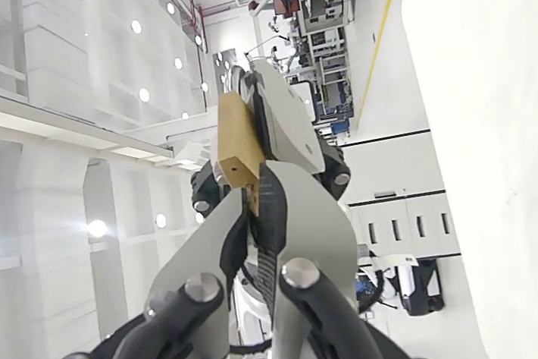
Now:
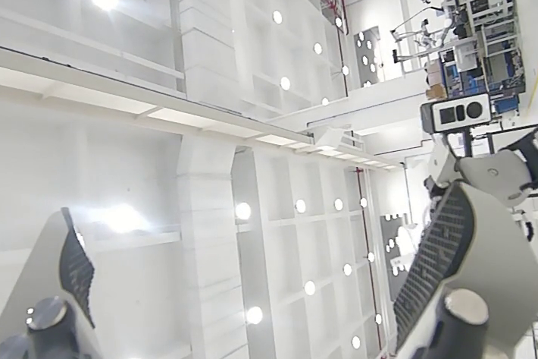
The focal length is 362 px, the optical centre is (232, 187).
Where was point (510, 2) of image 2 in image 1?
[341, 39]
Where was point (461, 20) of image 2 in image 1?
[303, 50]
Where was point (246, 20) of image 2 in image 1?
[102, 25]
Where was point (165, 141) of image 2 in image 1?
[1, 151]
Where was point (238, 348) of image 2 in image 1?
out of view
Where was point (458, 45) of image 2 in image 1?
[301, 73]
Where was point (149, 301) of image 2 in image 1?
out of view
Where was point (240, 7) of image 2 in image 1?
[95, 11]
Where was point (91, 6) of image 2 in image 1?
out of view
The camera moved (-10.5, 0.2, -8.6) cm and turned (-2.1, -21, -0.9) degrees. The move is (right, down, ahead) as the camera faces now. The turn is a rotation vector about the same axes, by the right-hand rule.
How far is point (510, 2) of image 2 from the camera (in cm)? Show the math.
In image 1: (341, 39)
Lens distortion: too large to triangulate
Depth by eye ≈ 460.7 cm
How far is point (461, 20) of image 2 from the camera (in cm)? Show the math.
In image 1: (303, 50)
Lens distortion: too large to triangulate
Depth by eye ≈ 490.1 cm
